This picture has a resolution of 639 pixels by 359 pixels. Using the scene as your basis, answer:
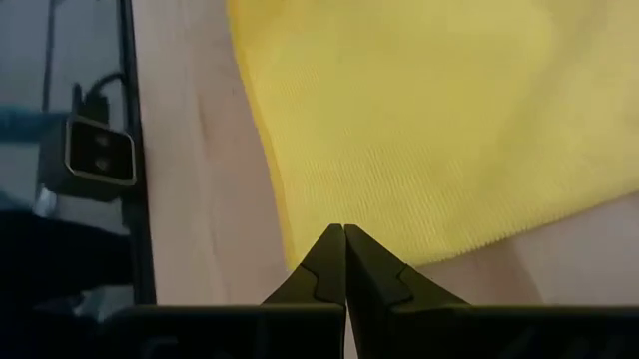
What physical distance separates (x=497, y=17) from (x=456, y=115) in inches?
2.09

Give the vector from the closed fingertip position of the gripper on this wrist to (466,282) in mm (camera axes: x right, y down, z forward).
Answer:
(52, 24, 26)

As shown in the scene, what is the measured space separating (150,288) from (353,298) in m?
0.18

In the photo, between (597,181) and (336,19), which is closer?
(597,181)

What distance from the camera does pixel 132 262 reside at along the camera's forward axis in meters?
0.22

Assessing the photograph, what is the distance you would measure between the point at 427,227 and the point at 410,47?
0.317ft

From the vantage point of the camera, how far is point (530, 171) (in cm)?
13.4

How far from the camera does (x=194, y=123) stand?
0.23 meters

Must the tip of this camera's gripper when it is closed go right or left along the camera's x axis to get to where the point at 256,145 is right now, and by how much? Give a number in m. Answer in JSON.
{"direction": "left", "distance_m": 0.050}

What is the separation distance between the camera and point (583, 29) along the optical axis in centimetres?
13.8

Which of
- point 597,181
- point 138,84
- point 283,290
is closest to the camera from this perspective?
point 283,290

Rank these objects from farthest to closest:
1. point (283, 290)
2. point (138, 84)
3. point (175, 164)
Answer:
point (138, 84) > point (175, 164) > point (283, 290)

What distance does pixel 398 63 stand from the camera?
0.17 meters

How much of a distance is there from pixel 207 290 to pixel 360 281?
0.462 feet

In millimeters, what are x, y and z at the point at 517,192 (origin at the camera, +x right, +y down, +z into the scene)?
(83, 5, 134)

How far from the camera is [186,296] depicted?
196 millimetres

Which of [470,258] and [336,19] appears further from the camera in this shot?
[336,19]

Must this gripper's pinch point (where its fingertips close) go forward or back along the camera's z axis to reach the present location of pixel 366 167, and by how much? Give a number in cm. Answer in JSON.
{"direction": "forward", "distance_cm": 5.7}

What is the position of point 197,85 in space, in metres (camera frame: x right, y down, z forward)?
(-0.090, -0.071, 0.237)

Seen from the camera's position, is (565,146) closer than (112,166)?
Yes

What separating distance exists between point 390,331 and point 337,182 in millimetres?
114

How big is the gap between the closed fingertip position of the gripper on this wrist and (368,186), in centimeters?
5.8

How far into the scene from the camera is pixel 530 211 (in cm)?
13.1

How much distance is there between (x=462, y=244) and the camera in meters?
0.14

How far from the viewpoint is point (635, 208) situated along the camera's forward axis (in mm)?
118

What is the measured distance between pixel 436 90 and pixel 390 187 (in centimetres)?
5.4

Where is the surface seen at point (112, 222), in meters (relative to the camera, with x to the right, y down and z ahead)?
(-0.153, 0.031, 0.236)
